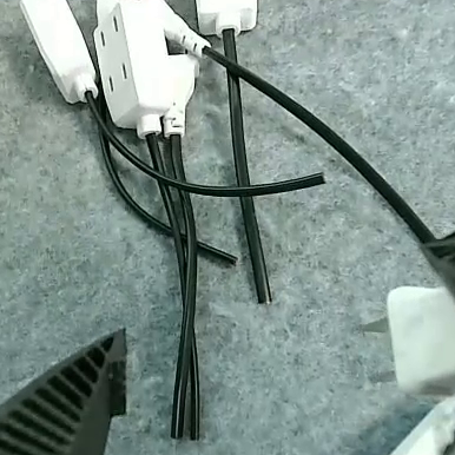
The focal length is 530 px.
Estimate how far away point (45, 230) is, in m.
0.238
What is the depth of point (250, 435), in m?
0.197
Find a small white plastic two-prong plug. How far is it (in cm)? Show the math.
Pixel: (183, 66)
Opposite edges: (177, 134), (185, 54)
Apparent size = sqrt((185 - 177)**2 + (134 - 54)**2) = 80 px
Actual size ~ 3.7 cm
Distance = focal length * actual size / apparent size = 530 * 3.7 / 80 = 24.5 cm
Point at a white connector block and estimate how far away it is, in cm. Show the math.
Pixel: (45, 7)
Opposite edges: (40, 54), (81, 35)
Apparent size = sqrt((81 - 40)**2 + (54 - 35)**2) = 45 px
Actual size ~ 2.0 cm
Distance = focal length * actual size / apparent size = 530 * 2.0 / 45 = 23.6 cm
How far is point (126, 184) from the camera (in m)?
0.239
